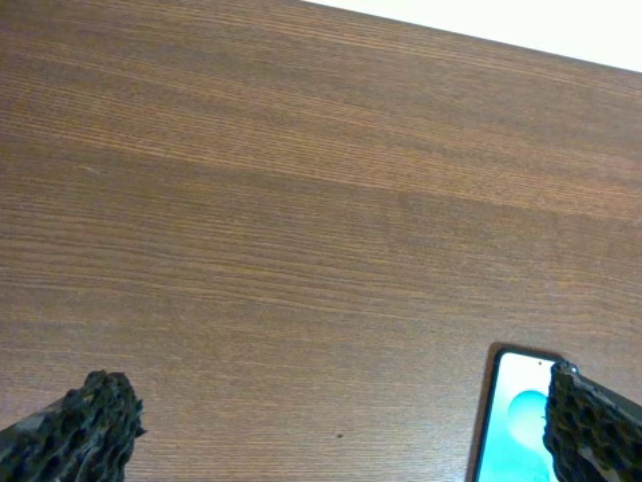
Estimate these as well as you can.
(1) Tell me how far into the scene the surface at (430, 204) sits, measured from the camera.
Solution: 36 centimetres
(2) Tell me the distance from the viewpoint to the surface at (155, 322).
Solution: 33 centimetres
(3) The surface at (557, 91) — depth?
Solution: 39 centimetres
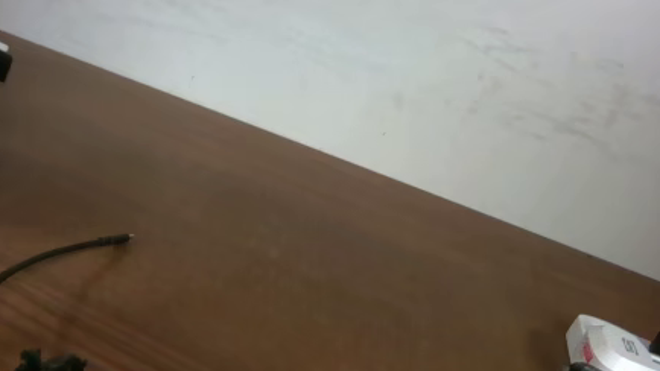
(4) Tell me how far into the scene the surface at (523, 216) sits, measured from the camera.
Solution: 61 centimetres
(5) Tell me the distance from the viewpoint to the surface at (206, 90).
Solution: 66 centimetres
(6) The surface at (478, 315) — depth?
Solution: 42 centimetres
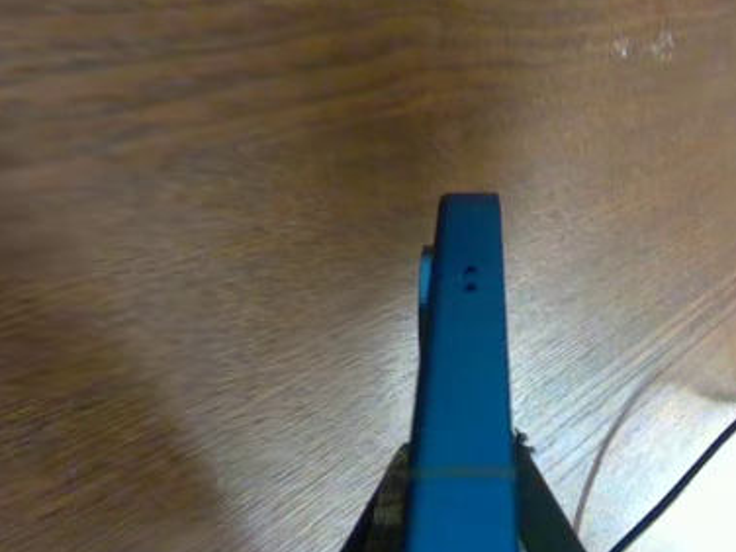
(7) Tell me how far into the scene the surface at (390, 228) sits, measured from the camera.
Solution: 19 centimetres
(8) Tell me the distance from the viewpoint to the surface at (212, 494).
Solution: 16 centimetres
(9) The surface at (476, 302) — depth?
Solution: 10 centimetres
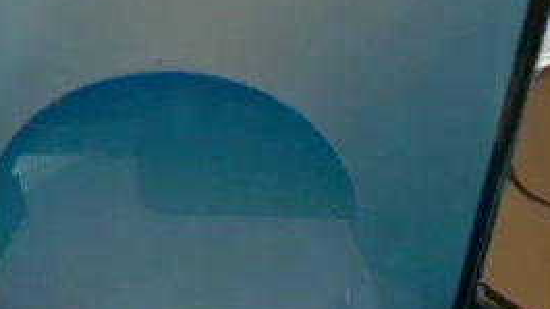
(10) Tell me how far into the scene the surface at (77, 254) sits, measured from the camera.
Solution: 8 centimetres
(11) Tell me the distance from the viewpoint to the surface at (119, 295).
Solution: 9 centimetres
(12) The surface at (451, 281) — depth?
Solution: 9 centimetres
